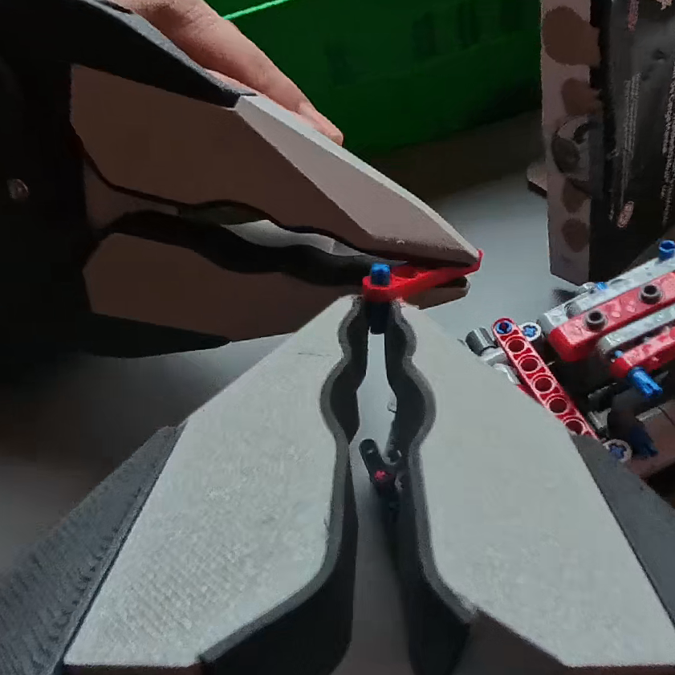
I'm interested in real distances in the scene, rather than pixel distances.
(1) Could you work out the distance between the spot at column 58, row 446 and the spot at column 538, row 635? No need to be exact. Tell me briefly.
Solution: Best guess: 0.29 m.
(2) how about the spot at column 311, row 381, is it farther than 0.044 m from the camera
(yes/no)
Solution: Yes.
(3) How far into the scene is the spot at column 353, row 311, counting from the camera? No need to be exact. Tell me briefly.
Solution: It's about 0.13 m away.
(4) Would you say the spot at column 58, row 446 is behind the spot at column 139, row 292, depth-wise, from the camera's view? (yes/no)
Solution: Yes.
